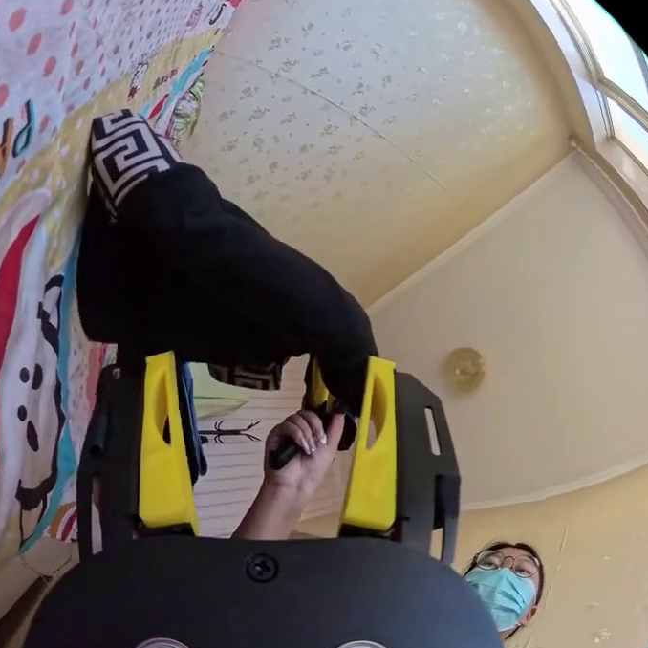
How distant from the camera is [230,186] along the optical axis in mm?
1493

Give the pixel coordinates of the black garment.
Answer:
[213, 282]

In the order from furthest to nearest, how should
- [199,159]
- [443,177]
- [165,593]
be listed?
[443,177]
[199,159]
[165,593]

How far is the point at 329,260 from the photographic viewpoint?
224.9cm

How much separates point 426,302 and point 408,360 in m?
0.574

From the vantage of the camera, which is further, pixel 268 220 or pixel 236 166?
pixel 268 220

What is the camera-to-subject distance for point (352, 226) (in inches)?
77.33

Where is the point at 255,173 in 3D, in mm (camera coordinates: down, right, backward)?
(-915, -372, -1461)

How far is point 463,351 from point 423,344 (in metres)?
0.390

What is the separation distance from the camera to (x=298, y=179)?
155.9cm

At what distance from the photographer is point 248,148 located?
1.309 metres

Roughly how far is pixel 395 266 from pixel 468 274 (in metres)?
0.660

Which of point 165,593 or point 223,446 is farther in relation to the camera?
point 223,446

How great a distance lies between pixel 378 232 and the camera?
2059mm

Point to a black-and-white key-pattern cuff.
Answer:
[124,156]

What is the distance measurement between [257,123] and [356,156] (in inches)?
23.60

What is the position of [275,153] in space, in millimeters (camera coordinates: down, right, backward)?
(-986, -235, -1376)

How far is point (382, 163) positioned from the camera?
1.550 m

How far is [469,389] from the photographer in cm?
205.1

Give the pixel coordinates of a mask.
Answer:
(504,582)
